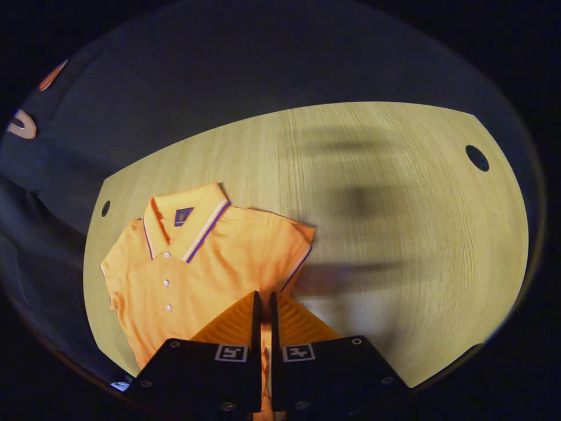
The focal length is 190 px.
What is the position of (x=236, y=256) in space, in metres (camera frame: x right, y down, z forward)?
(-0.051, 0.062, 0.212)

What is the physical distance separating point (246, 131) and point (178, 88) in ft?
0.476

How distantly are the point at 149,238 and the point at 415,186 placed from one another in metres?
0.393

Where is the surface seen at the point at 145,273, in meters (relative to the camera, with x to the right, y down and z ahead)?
(-0.213, 0.114, 0.226)

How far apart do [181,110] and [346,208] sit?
309 mm

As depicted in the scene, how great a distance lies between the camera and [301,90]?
9.28 inches

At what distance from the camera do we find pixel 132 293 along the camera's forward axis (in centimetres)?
21.7

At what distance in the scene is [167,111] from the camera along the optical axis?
23.7 cm

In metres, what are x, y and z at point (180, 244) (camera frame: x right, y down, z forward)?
(-0.136, 0.053, 0.228)

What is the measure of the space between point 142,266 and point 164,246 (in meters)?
0.068

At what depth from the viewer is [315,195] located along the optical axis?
0.218m

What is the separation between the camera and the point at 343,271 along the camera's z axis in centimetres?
17.9

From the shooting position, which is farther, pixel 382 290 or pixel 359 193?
pixel 359 193

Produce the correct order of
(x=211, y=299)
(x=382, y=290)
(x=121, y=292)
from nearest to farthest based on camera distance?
(x=382, y=290)
(x=211, y=299)
(x=121, y=292)

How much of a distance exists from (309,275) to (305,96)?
0.293 m

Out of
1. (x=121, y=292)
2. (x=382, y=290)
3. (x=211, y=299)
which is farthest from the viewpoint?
(x=121, y=292)

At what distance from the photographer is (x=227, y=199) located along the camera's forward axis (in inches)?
9.82

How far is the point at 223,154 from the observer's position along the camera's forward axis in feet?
0.927

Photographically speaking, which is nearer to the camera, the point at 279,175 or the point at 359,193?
the point at 359,193

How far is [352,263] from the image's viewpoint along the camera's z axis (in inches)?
7.10

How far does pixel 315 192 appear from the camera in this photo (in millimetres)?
219

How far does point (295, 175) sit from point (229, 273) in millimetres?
158

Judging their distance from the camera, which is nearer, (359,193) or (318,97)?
(359,193)
